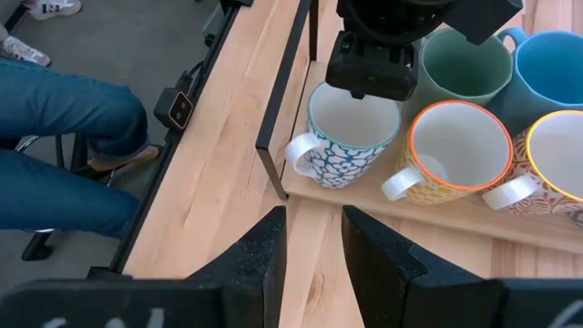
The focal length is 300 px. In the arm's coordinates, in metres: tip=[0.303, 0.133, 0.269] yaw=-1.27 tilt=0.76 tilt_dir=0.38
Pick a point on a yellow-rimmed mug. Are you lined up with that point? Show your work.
Yellow-rimmed mug: pixel (539, 189)
Spot straight below the gripper: (316, 267)
Offset right in the picture ≈ 0.190 m
Offset up in the picture ≈ 0.051 m
Picture right, in the arm's axes = (cos(yaw), sin(yaw)) = (cos(-1.27), sin(-1.27)) = (0.296, -0.955)
Picture up, in the arm's axes = (-sin(yaw), cos(yaw)) = (0.955, 0.296)
Move = offset right × picture right + offset up × picture up = 0.190 × (0.296, -0.955) + 0.051 × (0.955, 0.296) = (0.105, -0.166) m
Goal = tip + move = (0.303, 0.133) + (0.105, -0.166) = (0.408, -0.033) m
Distance to move = √(0.105² + (-0.166)²) = 0.196 m
Lined up (within 0.02 m)? 0.196 ≥ 0.02, so no
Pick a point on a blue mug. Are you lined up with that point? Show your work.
Blue mug: pixel (332, 153)
Spot straight below the gripper: (316, 267)
Offset right in the picture ≈ 0.017 m
Offset up in the picture ≈ 0.084 m
Picture right, in the arm's axes = (cos(yaw), sin(yaw)) = (cos(-1.27), sin(-1.27)) = (0.296, -0.955)
Picture up, in the arm's axes = (-sin(yaw), cos(yaw)) = (0.955, 0.296)
Move = offset right × picture right + offset up × picture up = 0.017 × (0.296, -0.955) + 0.084 × (0.955, 0.296) = (0.085, 0.009) m
Goal = tip + move = (0.303, 0.133) + (0.085, 0.009) = (0.388, 0.142) m
Distance to move = √(0.085² + 0.009²) = 0.085 m
Lined up (within 0.02 m)? 0.085 ≥ 0.02, so no
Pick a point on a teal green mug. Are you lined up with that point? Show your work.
Teal green mug: pixel (465, 68)
Spot straight below the gripper: (316, 267)
Offset right in the picture ≈ 0.175 m
Offset up in the picture ≈ 0.205 m
Picture right, in the arm's axes = (cos(yaw), sin(yaw)) = (cos(-1.27), sin(-1.27)) = (0.296, -0.955)
Picture up, in the arm's axes = (-sin(yaw), cos(yaw)) = (0.955, 0.296)
Move = offset right × picture right + offset up × picture up = 0.175 × (0.296, -0.955) + 0.205 × (0.955, 0.296) = (0.248, -0.106) m
Goal = tip + move = (0.303, 0.133) + (0.248, -0.106) = (0.551, 0.027) m
Distance to move = √(0.248² + (-0.106)²) = 0.270 m
Lined up (within 0.02 m)? 0.270 ≥ 0.02, so no
